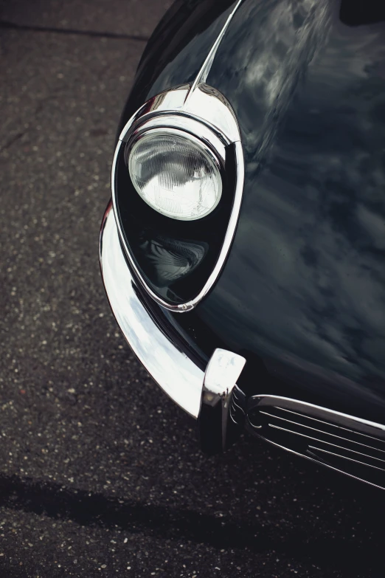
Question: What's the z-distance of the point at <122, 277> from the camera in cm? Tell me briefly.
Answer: The camera sees the point at <122, 277> at a depth of 153 centimetres.

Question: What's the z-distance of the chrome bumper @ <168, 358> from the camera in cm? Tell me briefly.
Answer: The camera sees the chrome bumper @ <168, 358> at a depth of 146 centimetres.

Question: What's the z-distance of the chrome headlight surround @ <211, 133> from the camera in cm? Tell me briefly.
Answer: The camera sees the chrome headlight surround @ <211, 133> at a depth of 137 centimetres.

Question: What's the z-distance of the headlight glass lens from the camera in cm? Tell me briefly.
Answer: The camera sees the headlight glass lens at a depth of 140 centimetres.

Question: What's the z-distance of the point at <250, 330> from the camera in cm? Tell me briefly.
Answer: The camera sees the point at <250, 330> at a depth of 135 centimetres.

